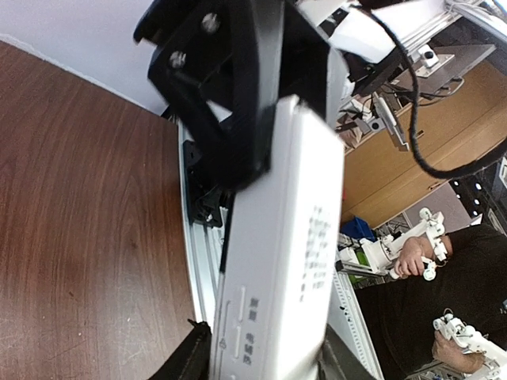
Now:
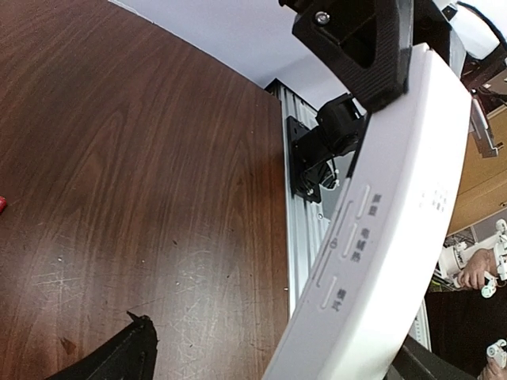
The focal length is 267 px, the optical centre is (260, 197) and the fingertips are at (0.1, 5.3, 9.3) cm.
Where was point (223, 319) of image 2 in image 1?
[130, 361]
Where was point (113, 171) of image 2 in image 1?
[5, 230]
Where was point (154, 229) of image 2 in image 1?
[50, 283]
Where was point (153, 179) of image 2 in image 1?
[43, 232]
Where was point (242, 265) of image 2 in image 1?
[142, 306]
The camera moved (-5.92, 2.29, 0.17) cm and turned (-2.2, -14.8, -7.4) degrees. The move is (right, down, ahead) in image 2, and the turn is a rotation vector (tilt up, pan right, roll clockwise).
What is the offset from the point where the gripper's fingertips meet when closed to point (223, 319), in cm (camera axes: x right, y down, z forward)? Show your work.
Same point in image 1: (130, 361)
Lens distortion: too large to triangulate
Estimated depth ≈ 26.6 cm
Right of the camera ≈ -4.1 cm
Down from the camera ≈ 13.2 cm
Offset = (right, down, depth) − fingertips = (-4.1, 13.2, 26.6) − (0.1, 5.3, 9.3) = (-4.2, 7.9, 17.3) cm
Between the fingers? no
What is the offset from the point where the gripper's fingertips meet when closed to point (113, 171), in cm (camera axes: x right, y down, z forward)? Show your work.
Same point in image 1: (5, 230)
Lens distortion: too large to triangulate
Estimated depth ≈ 25.7 cm
Right of the camera ≈ -15.8 cm
Down from the camera ≈ -2.8 cm
Offset = (right, down, depth) − fingertips = (-15.8, -2.8, 25.7) − (0.1, 5.3, 9.3) = (-15.9, -8.1, 16.4) cm
Between the fingers? no
